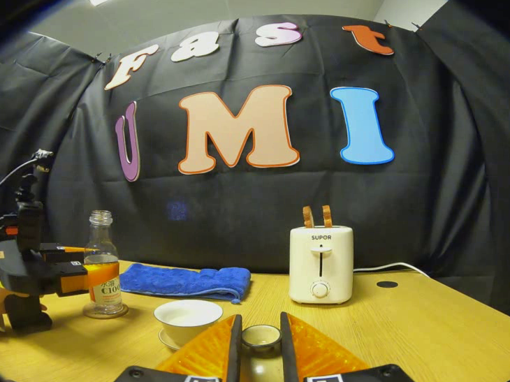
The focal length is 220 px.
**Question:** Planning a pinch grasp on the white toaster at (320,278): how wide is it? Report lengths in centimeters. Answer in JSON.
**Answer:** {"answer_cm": 12.6}

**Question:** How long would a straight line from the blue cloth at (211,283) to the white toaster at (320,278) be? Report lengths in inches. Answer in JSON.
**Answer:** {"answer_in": 9.2}

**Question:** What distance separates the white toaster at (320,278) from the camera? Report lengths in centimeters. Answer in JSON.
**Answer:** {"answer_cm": 40.4}

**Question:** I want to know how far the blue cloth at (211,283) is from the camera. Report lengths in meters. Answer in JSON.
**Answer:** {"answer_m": 0.467}

